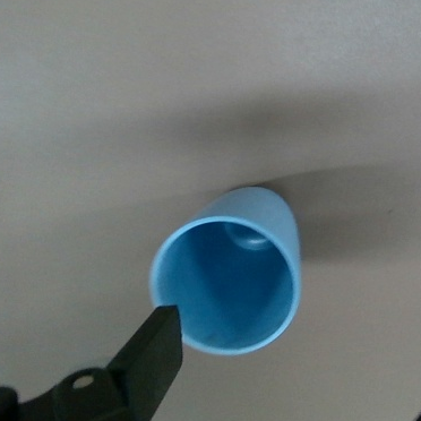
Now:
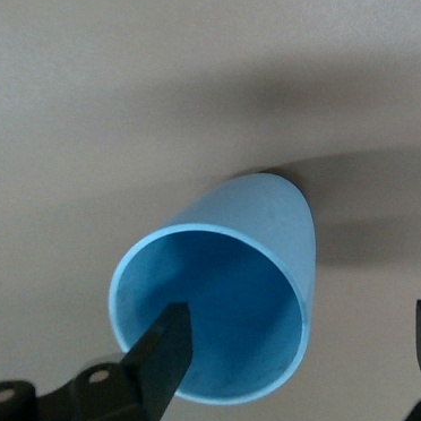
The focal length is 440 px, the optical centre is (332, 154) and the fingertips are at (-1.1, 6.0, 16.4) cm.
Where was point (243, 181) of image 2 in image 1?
[240, 193]
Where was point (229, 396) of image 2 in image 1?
[239, 347]
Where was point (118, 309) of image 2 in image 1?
[160, 290]
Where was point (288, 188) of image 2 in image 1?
[278, 198]
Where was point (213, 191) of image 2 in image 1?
[216, 202]
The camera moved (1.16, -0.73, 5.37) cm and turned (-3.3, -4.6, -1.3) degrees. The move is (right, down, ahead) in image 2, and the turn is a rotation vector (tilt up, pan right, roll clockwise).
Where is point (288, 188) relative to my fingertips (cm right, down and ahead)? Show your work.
Match in image 1: (278, 198)
Lens distortion: small
Corrected for the turn = (278, 198) rotated by (3.3, 4.6, 1.3) degrees = (313, 171)
Parallax in x = 313 − 288 = 25 px
Pixels from centre = 313 − 332 = -19 px
Depth = (focal length × move right − pixels from centre × move ahead) ÷ parallax = (440 × 1.16 − (-19) × 5.37) ÷ 25 = (510.4 − (-102.03)) ÷ 25 = 612.43 ÷ 25 = 24.5 cm
Right of the camera = (x − centre x) × depth ÷ focal length = (288 − 332) × 24.5 ÷ 440 = -2.5 cm
Down from the camera = (y − centre y) × depth ÷ focal length = (188 − 154) × 24.5 ÷ 440 = 1.9 cm
From the fingertips = (right, down, depth) − fingertips = (-2.5, 1.9, 24.5) − (-1.1, 6.0, 16.4) = (-1.4, -4.1, 8.1) cm
Between the fingers? no
